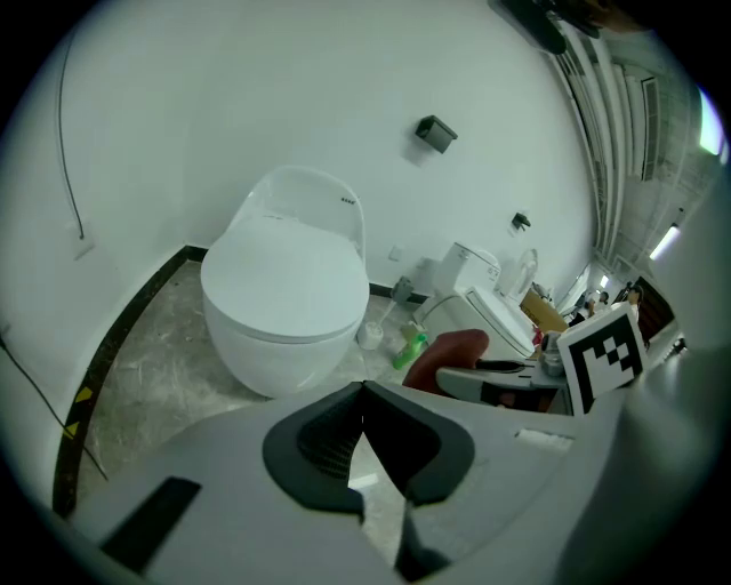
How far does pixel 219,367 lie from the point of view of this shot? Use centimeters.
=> 46.1 cm
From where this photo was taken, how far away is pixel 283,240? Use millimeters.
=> 382 mm
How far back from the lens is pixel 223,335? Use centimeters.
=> 22.5 cm
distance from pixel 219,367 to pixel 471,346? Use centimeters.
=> 70.3 cm
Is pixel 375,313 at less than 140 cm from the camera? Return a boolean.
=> true
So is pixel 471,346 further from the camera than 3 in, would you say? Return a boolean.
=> true
